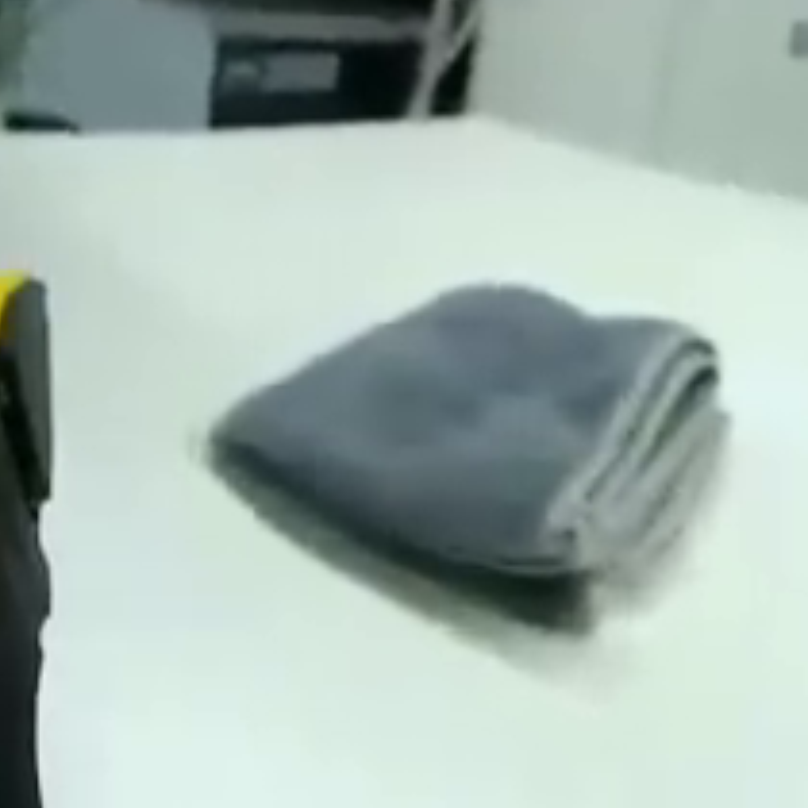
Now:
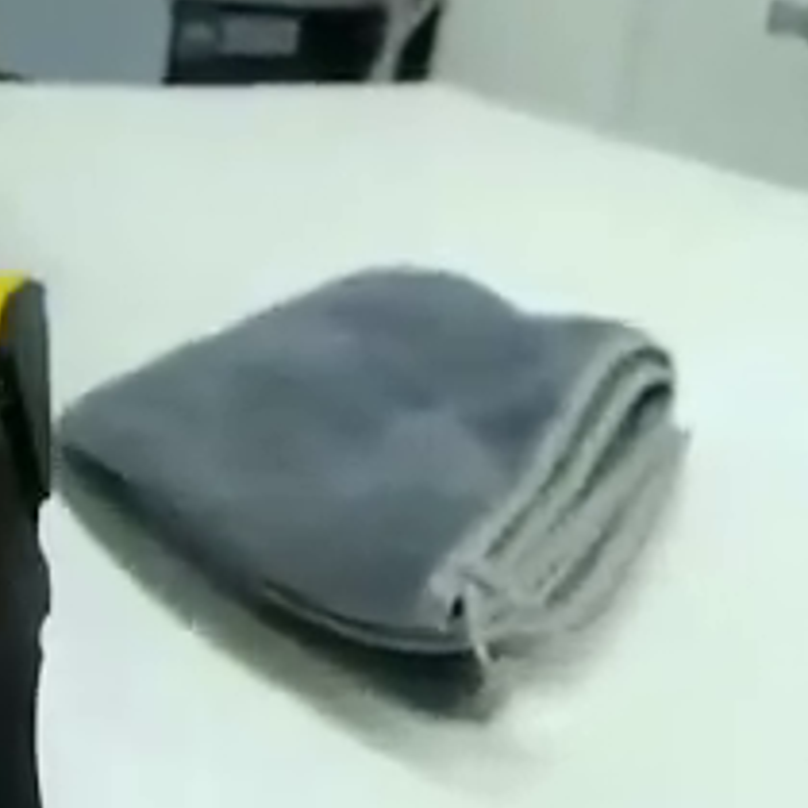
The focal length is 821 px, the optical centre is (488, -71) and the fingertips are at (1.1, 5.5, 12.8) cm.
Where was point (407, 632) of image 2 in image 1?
[524, 558]
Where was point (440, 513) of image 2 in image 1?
[539, 472]
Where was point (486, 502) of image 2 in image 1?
[574, 463]
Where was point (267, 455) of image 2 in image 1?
[397, 433]
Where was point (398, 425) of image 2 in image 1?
[498, 407]
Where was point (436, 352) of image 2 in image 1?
[523, 350]
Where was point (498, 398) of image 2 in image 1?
[576, 384]
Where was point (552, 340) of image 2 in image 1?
[615, 337]
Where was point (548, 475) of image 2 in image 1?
[623, 440]
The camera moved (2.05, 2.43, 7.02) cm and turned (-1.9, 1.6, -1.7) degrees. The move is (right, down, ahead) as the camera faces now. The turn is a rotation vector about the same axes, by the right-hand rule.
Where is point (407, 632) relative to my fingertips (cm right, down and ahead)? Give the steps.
Match in image 1: (524, 558)
Lens distortion: too large to triangulate
Depth ≈ 14.9 cm
Right of the camera ≈ -2.1 cm
Down from the camera ≈ 17.7 cm
Offset = (right, down, depth) - fingertips = (-2.1, 17.7, 14.9) - (1.1, 5.5, 12.8) = (-3.2, 12.2, 2.1) cm
If I closed now, would that point be between the fingertips? no
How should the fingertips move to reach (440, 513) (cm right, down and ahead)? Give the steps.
Match in image 1: (539, 472)
Lens distortion: large, but it has little effect on this depth
Without the rotation = (539, 472) rotated by (1.9, -1.6, 1.7) degrees = (500, 434)
Disparity in y = 434 - 513 = -79 px
Pixels from centre = 434 - (-71) = 505 px
Depth = (focal length × move down - pixels from centre × move ahead) / disparity = (821 × 2.43 - 505 × 7.02) / (-79) = (1995.03 - 3545.1) / (-79) = -1550.07 / (-79) = 19.6 cm
Right of the camera ≈ -1.4 cm
Down from the camera ≈ 17.2 cm
Offset = (right, down, depth) - fingertips = (-1.4, 17.2, 19.6) - (1.1, 5.5, 12.8) = (-2.5, 11.7, 6.8) cm
If I closed now, would that point be between the fingertips? no
